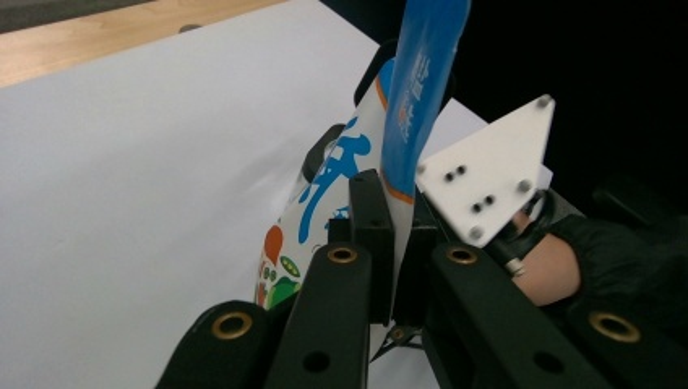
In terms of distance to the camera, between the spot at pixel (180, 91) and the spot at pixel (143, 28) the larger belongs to the spot at pixel (143, 28).
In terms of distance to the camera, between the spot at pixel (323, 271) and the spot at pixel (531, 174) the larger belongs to the spot at pixel (531, 174).
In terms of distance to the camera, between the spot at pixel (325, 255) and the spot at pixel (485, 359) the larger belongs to the spot at pixel (325, 255).
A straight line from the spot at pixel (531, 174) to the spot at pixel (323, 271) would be 13.3 cm long.
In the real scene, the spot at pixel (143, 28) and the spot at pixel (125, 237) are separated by 30.8 cm, point to point.
